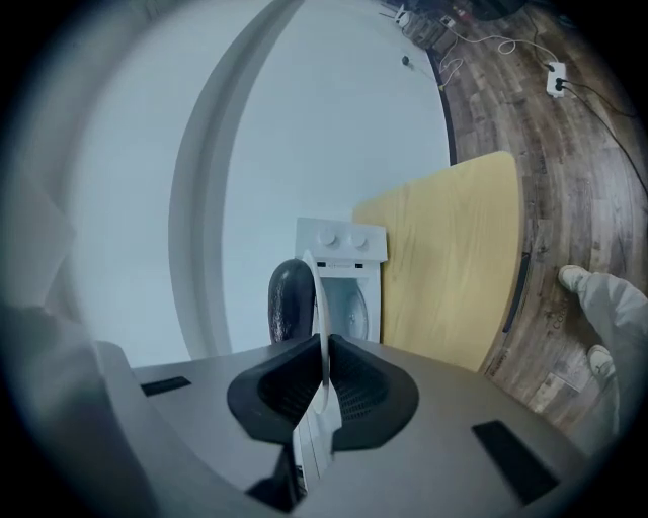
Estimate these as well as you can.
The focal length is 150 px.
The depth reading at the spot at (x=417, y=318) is 0.298m.
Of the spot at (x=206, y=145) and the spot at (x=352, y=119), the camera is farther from the spot at (x=352, y=119).
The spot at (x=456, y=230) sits 0.223m from the camera.
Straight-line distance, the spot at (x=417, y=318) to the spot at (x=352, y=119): 0.899m.
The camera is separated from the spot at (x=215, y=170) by 0.548m.
